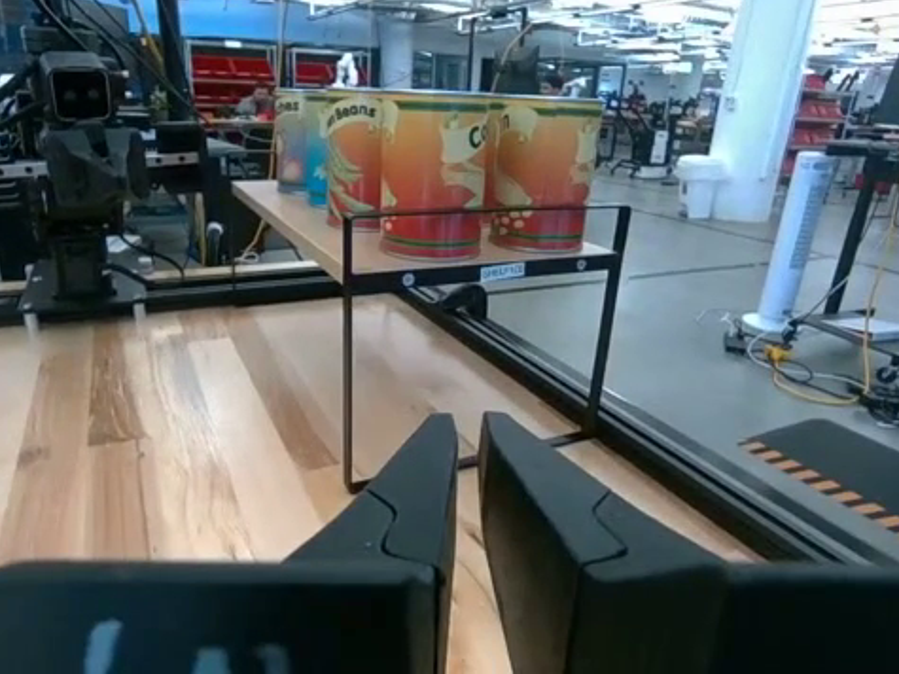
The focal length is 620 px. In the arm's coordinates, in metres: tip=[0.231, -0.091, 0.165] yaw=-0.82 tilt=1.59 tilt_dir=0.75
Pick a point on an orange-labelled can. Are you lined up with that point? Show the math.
Orange-labelled can: at (352, 106)
Where the gripper would land if it went straight down: below the image
Gap right in the image ≈ -0.051 m
Gap up in the image ≈ 0.363 m
Image right, in the arm's axes = (cos(yaw), sin(yaw)) = (cos(-0.82), sin(-0.82)) = (0.682, -0.731)
Image up, in the arm's axes = (-sin(yaw), cos(yaw)) = (0.731, 0.682)
Move = gap right × image right + gap up × image up = -0.051 × (0.682, -0.731) + 0.363 × (0.731, 0.682) = (0.231, 0.285) m
Goal = tip + move = (0.231, -0.091) + (0.231, 0.285) = (0.462, 0.194) m
Length of the move = √(0.231² + 0.285²) = 0.367 m
Lined up (within 0.02 m)? 0.367 ≥ 0.02, so no
